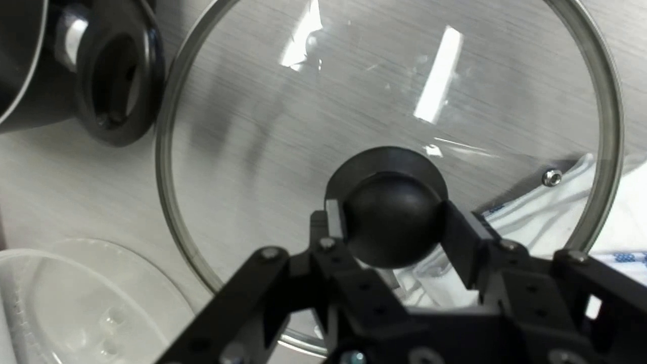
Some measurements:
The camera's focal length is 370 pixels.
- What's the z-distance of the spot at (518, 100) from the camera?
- 23.4 centimeters
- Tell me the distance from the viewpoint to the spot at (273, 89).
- 27.1 centimeters
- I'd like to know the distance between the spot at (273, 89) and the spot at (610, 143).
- 20.6 centimeters
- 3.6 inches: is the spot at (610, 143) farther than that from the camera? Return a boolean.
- true
